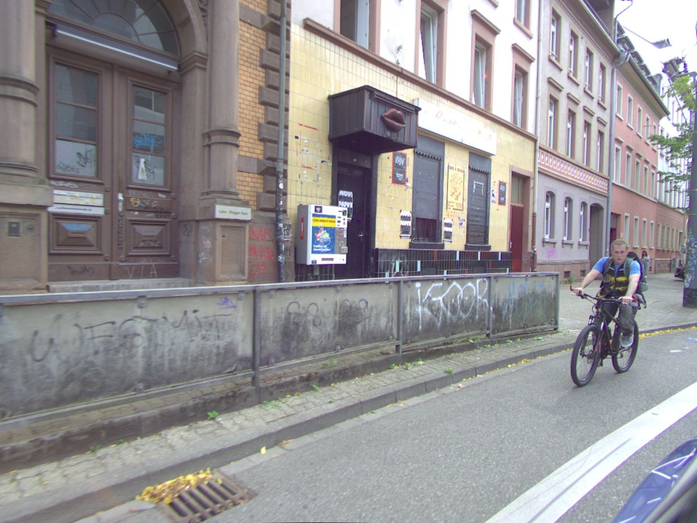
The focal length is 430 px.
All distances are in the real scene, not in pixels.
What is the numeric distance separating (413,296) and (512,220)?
33.1ft

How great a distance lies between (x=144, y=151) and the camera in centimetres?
631

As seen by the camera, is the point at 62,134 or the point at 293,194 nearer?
the point at 62,134

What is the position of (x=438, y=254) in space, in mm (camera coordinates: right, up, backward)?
(2287, 165, -11228)

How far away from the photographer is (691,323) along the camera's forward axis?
9.88m

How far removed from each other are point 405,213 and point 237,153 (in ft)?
15.9

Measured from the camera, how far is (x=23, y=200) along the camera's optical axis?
4320 millimetres

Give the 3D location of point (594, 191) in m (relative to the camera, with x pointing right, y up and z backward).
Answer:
(11.55, 3.19, -21.21)

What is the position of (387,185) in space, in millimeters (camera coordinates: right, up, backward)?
(851, 1633, -9730)

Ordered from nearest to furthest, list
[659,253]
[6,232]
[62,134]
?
[6,232], [62,134], [659,253]

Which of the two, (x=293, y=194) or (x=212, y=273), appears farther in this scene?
(x=293, y=194)

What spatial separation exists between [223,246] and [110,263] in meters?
1.61

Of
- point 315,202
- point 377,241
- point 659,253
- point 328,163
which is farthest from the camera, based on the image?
point 659,253

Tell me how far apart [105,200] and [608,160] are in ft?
78.2

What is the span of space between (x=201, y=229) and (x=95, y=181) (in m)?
1.57

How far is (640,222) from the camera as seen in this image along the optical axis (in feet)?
94.2

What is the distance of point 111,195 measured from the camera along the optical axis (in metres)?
5.95

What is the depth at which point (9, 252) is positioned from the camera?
14.1ft

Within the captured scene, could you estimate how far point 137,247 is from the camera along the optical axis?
6262mm

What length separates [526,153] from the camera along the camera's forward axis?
15206mm

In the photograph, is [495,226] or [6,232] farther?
[495,226]

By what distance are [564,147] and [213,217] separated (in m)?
16.4

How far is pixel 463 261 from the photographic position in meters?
12.1
